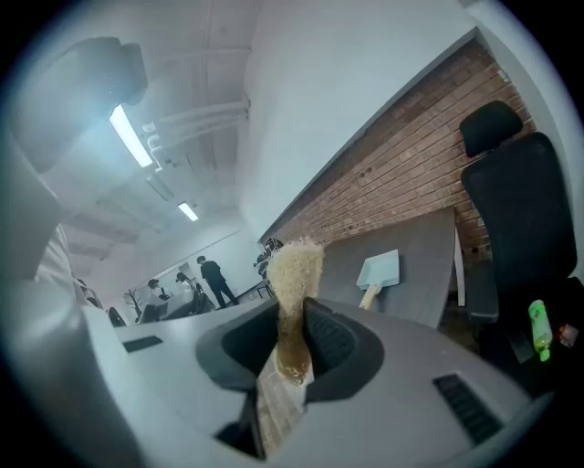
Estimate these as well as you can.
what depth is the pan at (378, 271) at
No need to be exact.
It's 52 cm away.

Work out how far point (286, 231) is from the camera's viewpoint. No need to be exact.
The camera is 252 cm from point (286, 231).

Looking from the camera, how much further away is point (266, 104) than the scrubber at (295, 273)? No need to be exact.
103 cm, approximately.

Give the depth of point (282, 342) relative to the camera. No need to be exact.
Close to 10 cm.

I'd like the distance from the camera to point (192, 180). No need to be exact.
242 cm, roughly.

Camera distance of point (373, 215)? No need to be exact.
Depth: 101 cm.

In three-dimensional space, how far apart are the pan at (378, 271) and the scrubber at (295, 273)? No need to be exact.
Somewhere around 58 cm.

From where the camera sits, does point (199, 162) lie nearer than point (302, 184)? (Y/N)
N

